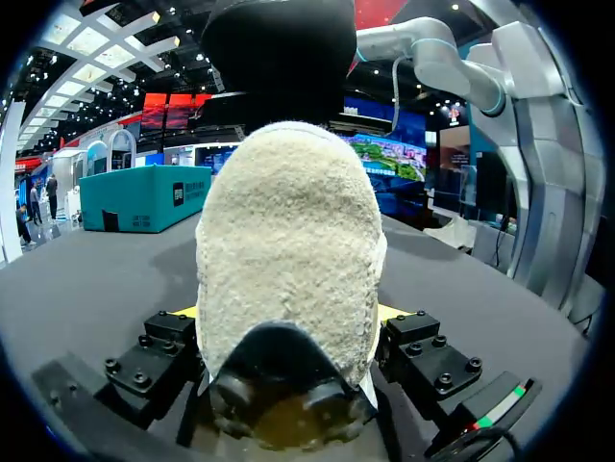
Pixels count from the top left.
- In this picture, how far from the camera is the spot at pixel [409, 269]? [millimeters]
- Roughly 247 millimeters.
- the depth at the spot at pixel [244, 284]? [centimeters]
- Around 5.1 centimeters.
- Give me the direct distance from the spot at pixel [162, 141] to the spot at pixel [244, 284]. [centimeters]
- Roughly 596.5 centimeters.
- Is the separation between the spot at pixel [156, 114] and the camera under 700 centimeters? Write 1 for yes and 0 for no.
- 1
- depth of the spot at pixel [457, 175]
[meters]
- The spot at pixel [457, 175] sits about 3.578 meters away.
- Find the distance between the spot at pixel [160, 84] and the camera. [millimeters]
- Around 3393 millimeters.
